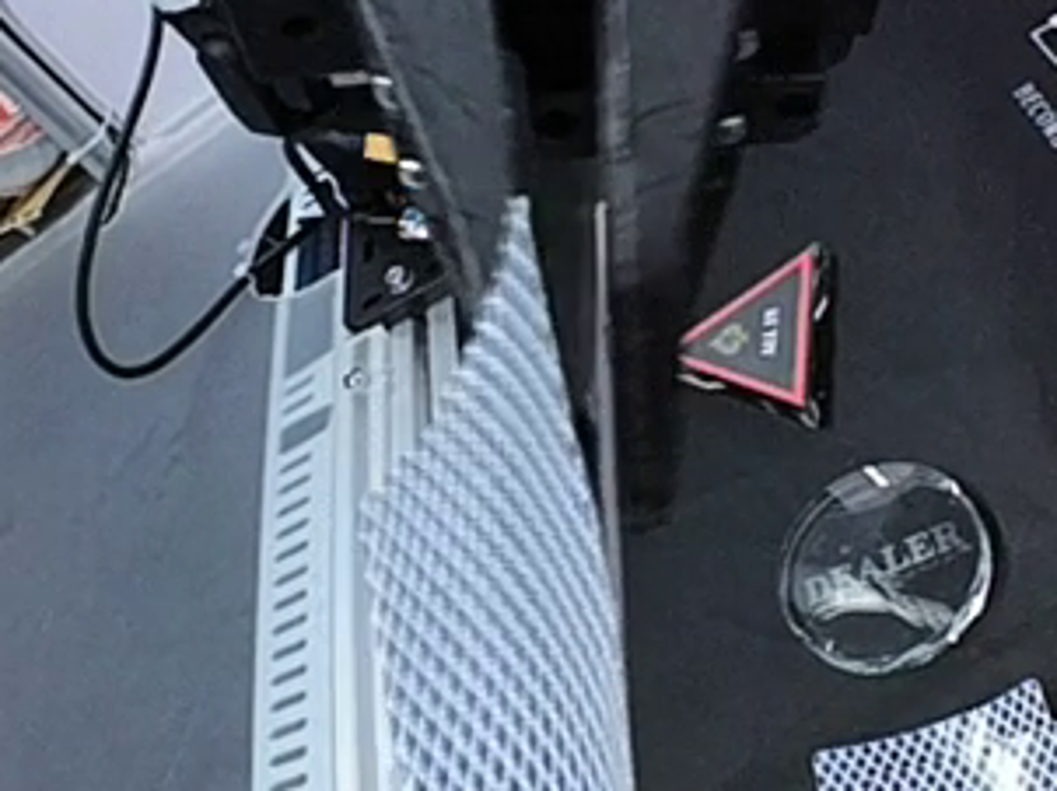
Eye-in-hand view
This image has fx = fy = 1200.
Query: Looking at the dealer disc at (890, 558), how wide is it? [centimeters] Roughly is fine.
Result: 6 centimeters
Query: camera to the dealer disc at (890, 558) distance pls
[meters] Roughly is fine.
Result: 0.31 meters
